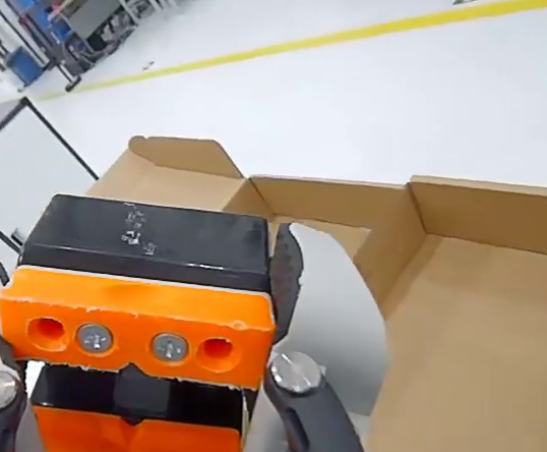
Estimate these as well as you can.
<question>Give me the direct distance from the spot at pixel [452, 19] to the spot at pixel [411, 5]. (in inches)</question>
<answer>Roughly 13 inches.</answer>
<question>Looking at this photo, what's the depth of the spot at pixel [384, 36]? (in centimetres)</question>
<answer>Roughly 235 centimetres from the viewpoint.</answer>
